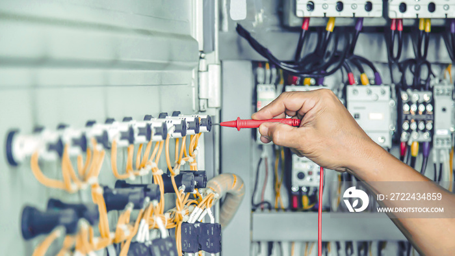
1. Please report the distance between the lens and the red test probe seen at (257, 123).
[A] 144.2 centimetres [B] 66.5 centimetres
[B]
